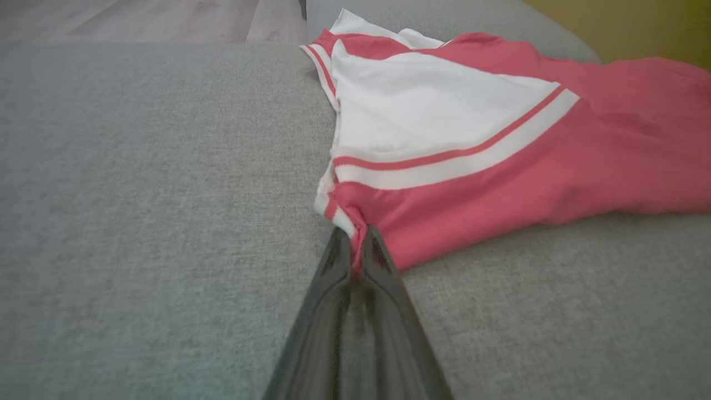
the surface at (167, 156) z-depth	11.9 cm
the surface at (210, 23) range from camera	123.5 cm
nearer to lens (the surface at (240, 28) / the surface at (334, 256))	The surface at (334, 256)
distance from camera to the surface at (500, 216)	10.7 cm
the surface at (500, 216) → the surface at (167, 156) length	14.4 cm
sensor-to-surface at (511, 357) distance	8.2 cm
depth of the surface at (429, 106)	14.6 cm
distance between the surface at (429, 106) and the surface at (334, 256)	10.2 cm
